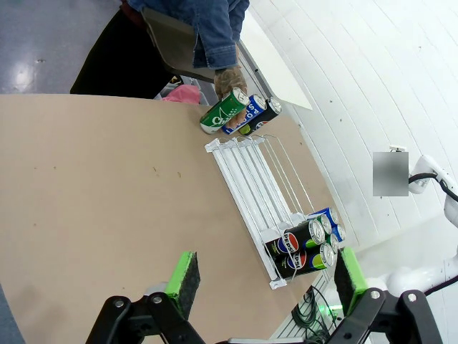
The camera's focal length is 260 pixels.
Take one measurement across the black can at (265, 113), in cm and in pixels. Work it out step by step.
Real span ~ 13.9 cm
Edges: (245, 135), (278, 101)
Apparent span = sqrt((278 - 245)**2 + (135 - 101)**2) = 47 px
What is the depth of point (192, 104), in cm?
65.2
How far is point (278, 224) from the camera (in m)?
0.685
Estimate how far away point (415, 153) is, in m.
1.513
